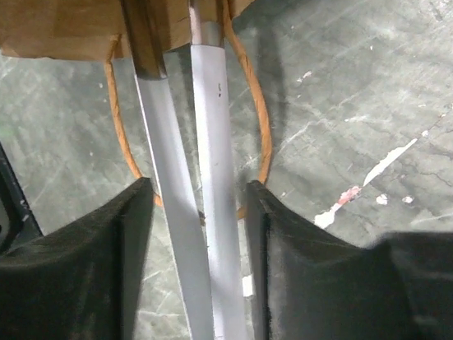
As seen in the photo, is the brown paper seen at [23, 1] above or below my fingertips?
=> Above
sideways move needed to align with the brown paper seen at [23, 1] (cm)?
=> Left: 9.6 cm
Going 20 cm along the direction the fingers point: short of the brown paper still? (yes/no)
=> No
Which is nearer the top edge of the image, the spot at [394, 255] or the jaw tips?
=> The jaw tips
